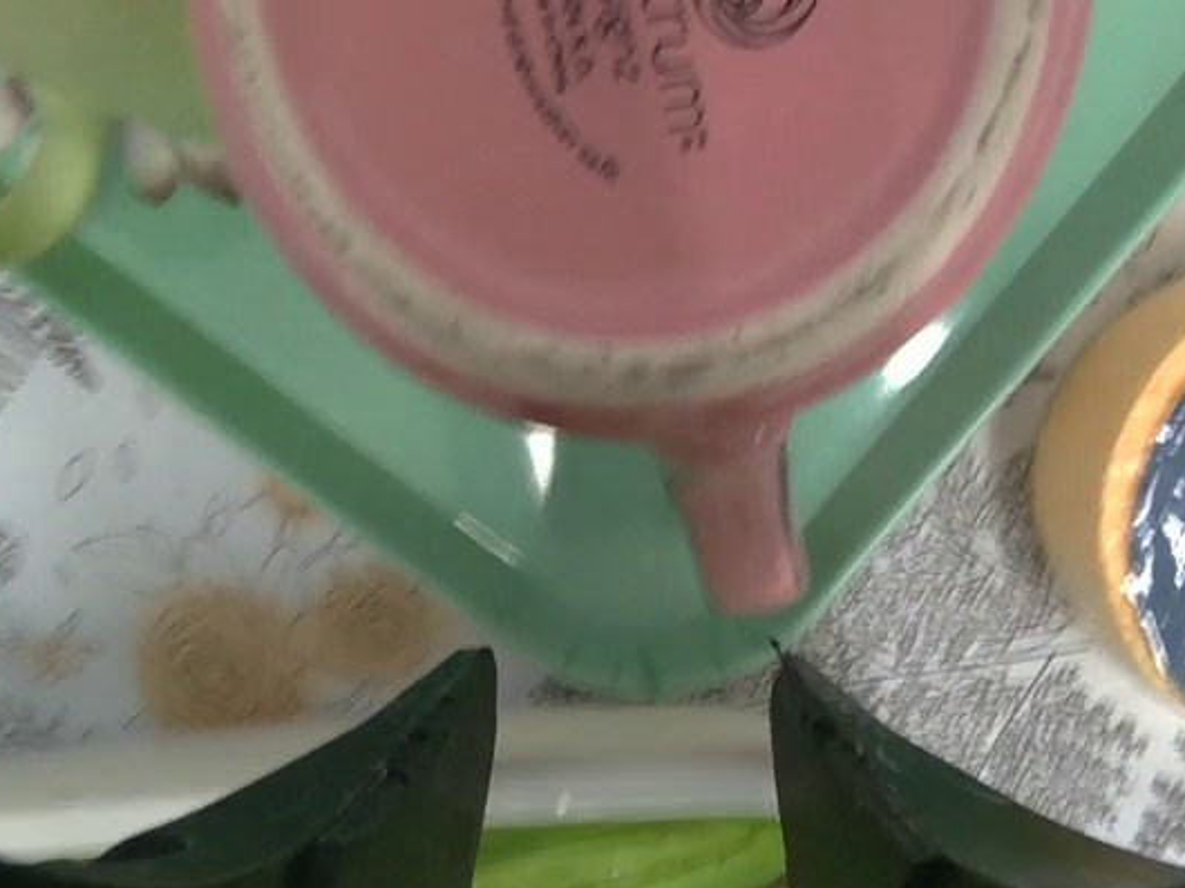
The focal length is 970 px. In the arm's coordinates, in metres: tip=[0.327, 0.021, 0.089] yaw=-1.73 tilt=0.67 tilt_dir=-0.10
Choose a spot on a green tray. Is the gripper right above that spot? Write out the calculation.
Green tray: pixel (584, 549)
Where the gripper would land: (647, 567)
Gap right in the picture ≈ -0.014 m
Gap up in the picture ≈ 0.004 m
Picture right, in the arm's axes = (cos(yaw), sin(yaw)) = (cos(-1.73), sin(-1.73)) = (-0.159, -0.987)
Picture up, in the arm's axes = (-sin(yaw), cos(yaw)) = (0.987, -0.159)
Move = gap right * picture right + gap up * picture up = -0.014 * (-0.159, -0.987) + 0.004 * (0.987, -0.159) = (0.006, 0.013) m
Target = tip + move = (0.327, 0.021) + (0.006, 0.013) = (0.333, 0.034) m
Length of the move = sqrt(0.006^2 + 0.013^2) = 0.014 m
Lined up (within 0.02 m)? 0.014 < 0.02, so yes
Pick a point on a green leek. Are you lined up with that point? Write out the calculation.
Green leek: pixel (607, 875)
Where the gripper would land: (647, 567)
Gap right in the picture ≈ -0.006 m
Gap up in the picture ≈ -0.055 m
Picture right, in the arm's axes = (cos(yaw), sin(yaw)) = (cos(-1.73), sin(-1.73)) = (-0.159, -0.987)
Picture up, in the arm's axes = (-sin(yaw), cos(yaw)) = (0.987, -0.159)
Move = gap right * picture right + gap up * picture up = -0.006 * (-0.159, -0.987) + (-0.055) * (0.987, -0.159) = (-0.053, 0.015) m
Target = tip + move = (0.327, 0.021) + (-0.053, 0.015) = (0.274, 0.036) m
Length of the move = sqrt((-0.053)^2 + 0.015^2) = 0.055 m
Lined up (within 0.02 m)? 0.055 >= 0.02, so no
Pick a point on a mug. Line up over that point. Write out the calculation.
Mug: pixel (629, 157)
Where the gripper would land: (647, 567)
Gap right in the picture ≈ 0.004 m
Gap up in the picture ≈ 0.065 m
Picture right, in the arm's axes = (cos(yaw), sin(yaw)) = (cos(-1.73), sin(-1.73)) = (-0.159, -0.987)
Picture up, in the arm's axes = (-sin(yaw), cos(yaw)) = (0.987, -0.159)
Move = gap right * picture right + gap up * picture up = 0.004 * (-0.159, -0.987) + 0.065 * (0.987, -0.159) = (0.064, -0.014) m
Target = tip + move = (0.327, 0.021) + (0.064, -0.014) = (0.391, 0.007) m
Length of the move = sqrt(0.064^2 + (-0.014)^2) = 0.066 m
Lined up to begin with (within 0.02 m)? 0.066 >= 0.02, so no
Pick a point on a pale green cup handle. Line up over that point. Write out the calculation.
Pale green cup handle: pixel (25, 220)
Where the gripper would land: (647, 567)
Gap right in the picture ≈ -0.118 m
Gap up in the picture ≈ 0.073 m
Picture right, in the arm's axes = (cos(yaw), sin(yaw)) = (cos(-1.73), sin(-1.73)) = (-0.159, -0.987)
Picture up, in the arm's axes = (-sin(yaw), cos(yaw)) = (0.987, -0.159)
Move = gap right * picture right + gap up * picture up = -0.118 * (-0.159, -0.987) + 0.073 * (0.987, -0.159) = (0.091, 0.105) m
Target = tip + move = (0.327, 0.021) + (0.091, 0.105) = (0.418, 0.126) m
Length of the move = sqrt(0.091^2 + 0.105^2) = 0.139 m
Lined up to begin with (within 0.02 m)? 0.139 >= 0.02, so no
